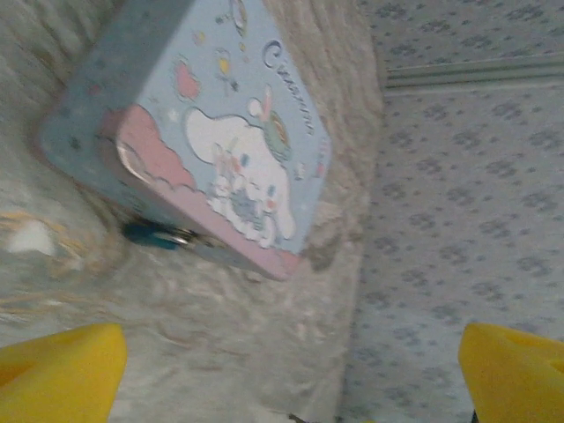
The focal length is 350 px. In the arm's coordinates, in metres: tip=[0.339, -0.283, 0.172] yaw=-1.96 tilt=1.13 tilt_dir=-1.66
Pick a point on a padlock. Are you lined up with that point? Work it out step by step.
Padlock: at (159, 235)
Where the gripper would land, going straight down: (0, 261)
Offset right in the image ≈ 0.068 m
Offset up in the image ≈ 0.001 m
Image right, in the arm's axes = (cos(yaw), sin(yaw)) = (cos(-1.96), sin(-1.96)) = (-0.379, -0.925)
Image up, in the arm's axes = (-sin(yaw), cos(yaw)) = (0.925, -0.379)
Move = offset right · image right + offset up · image up = 0.068 · (-0.379, -0.925) + 0.001 · (0.925, -0.379) = (-0.025, -0.063) m
Target = tip + move = (0.339, -0.283) + (-0.025, -0.063) = (0.314, -0.346) m
Distance to move = √((-0.025)² + (-0.063)²) = 0.068 m
Lined up (within 0.02 m)? 0.068 ≥ 0.02, so no
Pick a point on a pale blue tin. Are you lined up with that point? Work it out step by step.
Pale blue tin: at (203, 132)
Where the gripper would land, going straight down: (0, 261)
Offset right in the image ≈ 0.058 m
Offset up in the image ≈ 0.059 m
Image right, in the arm's axes = (cos(yaw), sin(yaw)) = (cos(-1.96), sin(-1.96)) = (-0.379, -0.925)
Image up, in the arm's axes = (-sin(yaw), cos(yaw)) = (0.925, -0.379)
Move = offset right · image right + offset up · image up = 0.058 · (-0.379, -0.925) + 0.059 · (0.925, -0.379) = (0.033, -0.076) m
Target = tip + move = (0.339, -0.283) + (0.033, -0.076) = (0.372, -0.359) m
Distance to move = √(0.033² + (-0.076)²) = 0.083 m
Lined up (within 0.02 m)? 0.083 ≥ 0.02, so no
